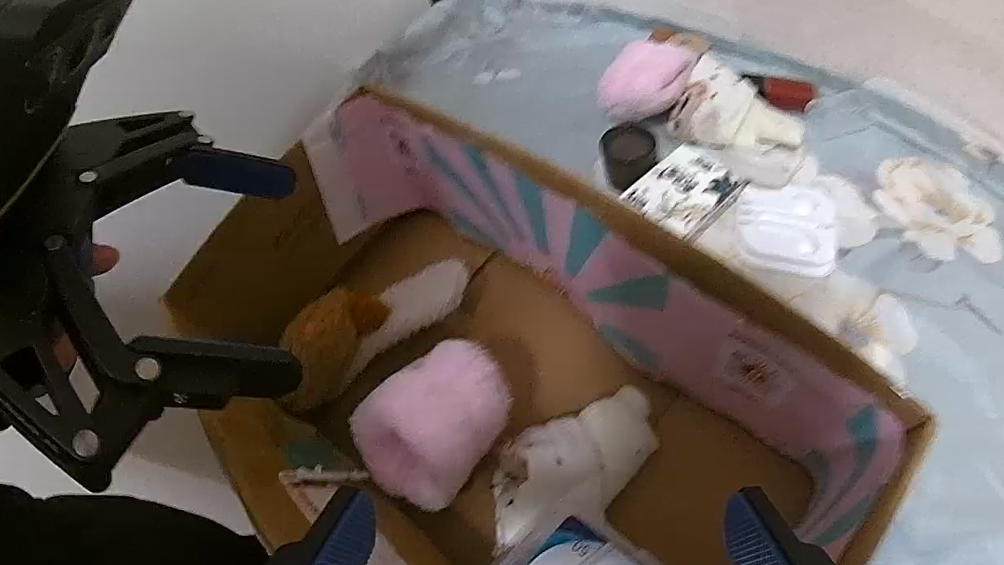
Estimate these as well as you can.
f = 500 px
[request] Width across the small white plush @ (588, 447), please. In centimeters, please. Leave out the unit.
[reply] 5.0
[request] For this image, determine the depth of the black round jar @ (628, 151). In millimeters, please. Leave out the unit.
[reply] 280
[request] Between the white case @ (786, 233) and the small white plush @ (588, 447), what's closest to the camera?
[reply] small white plush
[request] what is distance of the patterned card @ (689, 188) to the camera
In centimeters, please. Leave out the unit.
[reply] 27.7
